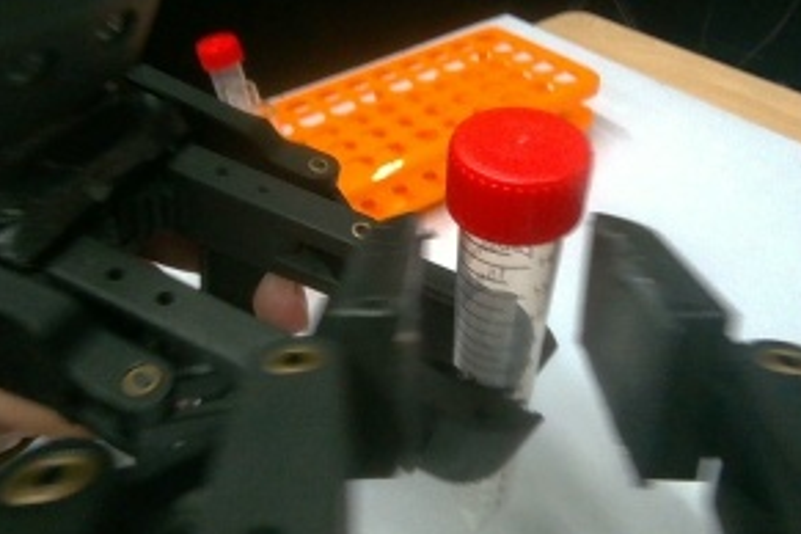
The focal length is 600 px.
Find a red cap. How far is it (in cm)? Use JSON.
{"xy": [532, 199], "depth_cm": 8.7}
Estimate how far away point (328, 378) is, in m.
0.06
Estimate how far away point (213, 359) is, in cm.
10.0
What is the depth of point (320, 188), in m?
0.15
